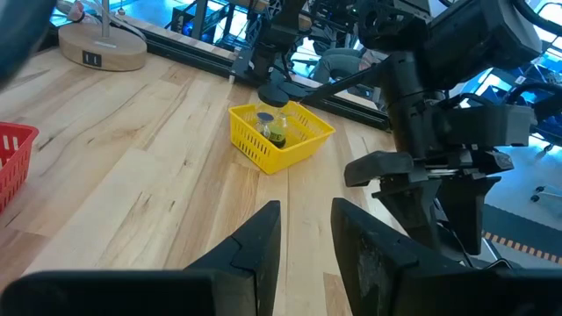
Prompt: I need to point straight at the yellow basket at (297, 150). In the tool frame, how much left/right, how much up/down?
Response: Right by 10 millimetres, down by 72 millimetres

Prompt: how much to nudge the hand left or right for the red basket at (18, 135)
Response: Left by 257 millimetres

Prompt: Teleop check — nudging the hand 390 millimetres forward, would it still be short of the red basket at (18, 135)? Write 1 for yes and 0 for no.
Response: 0

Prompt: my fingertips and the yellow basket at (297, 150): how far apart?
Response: 306 millimetres

